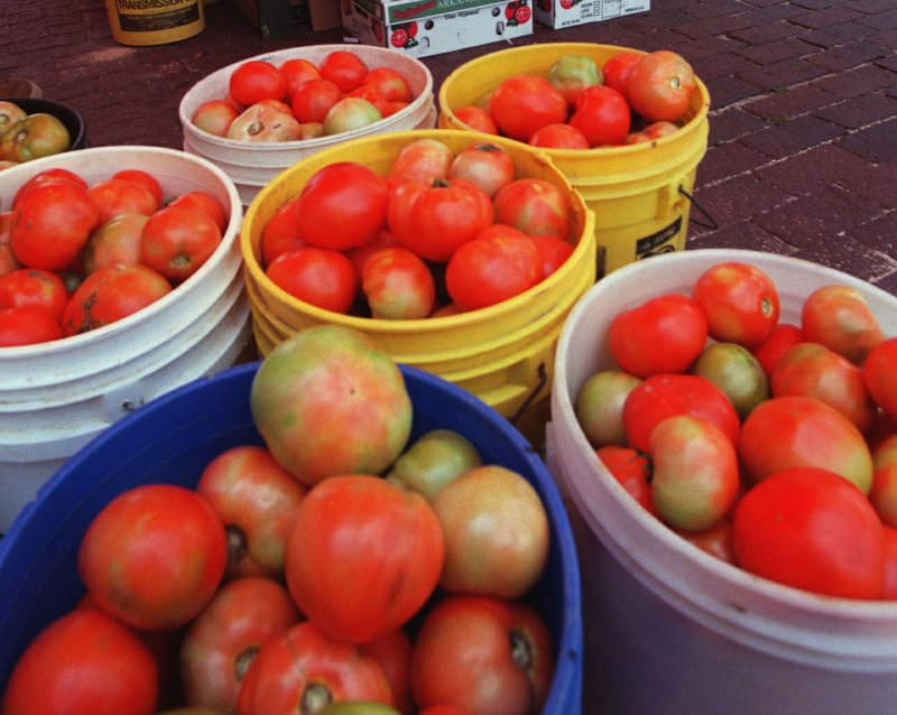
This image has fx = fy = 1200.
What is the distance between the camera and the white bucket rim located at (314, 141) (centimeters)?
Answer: 124.6 cm from the camera.
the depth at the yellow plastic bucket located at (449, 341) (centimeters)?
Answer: That's 95.4 cm.
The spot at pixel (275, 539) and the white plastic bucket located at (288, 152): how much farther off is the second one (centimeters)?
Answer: Depth difference is 39.2 cm.
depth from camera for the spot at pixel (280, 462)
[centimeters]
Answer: The depth is 87.0 cm.
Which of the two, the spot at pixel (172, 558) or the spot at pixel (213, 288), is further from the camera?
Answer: I think the spot at pixel (213, 288).
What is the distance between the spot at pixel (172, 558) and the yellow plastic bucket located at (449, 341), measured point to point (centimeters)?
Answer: That's roughly 28.4 cm.
